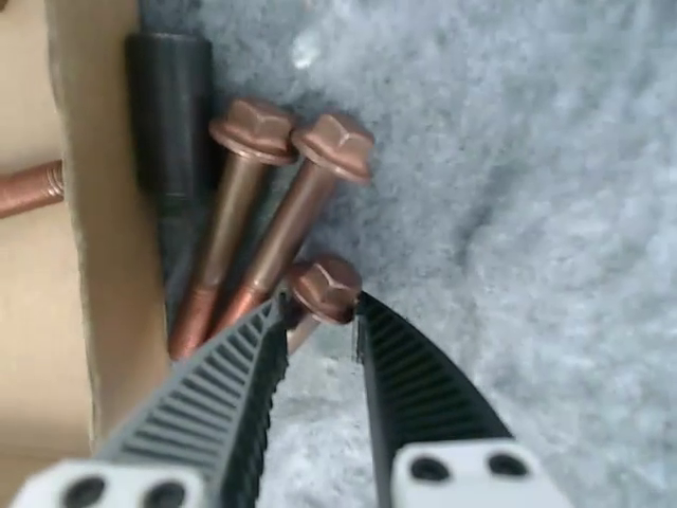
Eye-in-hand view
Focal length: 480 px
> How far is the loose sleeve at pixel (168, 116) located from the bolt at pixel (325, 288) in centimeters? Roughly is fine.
6 cm.
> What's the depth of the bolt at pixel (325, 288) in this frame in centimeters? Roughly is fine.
12 cm.
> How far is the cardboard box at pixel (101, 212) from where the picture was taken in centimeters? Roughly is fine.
11 cm.
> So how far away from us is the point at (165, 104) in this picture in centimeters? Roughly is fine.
12 cm.
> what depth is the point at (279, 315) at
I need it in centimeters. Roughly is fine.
12 cm.
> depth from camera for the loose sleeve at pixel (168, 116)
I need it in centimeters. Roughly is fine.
12 cm.
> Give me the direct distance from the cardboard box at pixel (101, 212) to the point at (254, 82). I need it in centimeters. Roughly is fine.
5 cm.
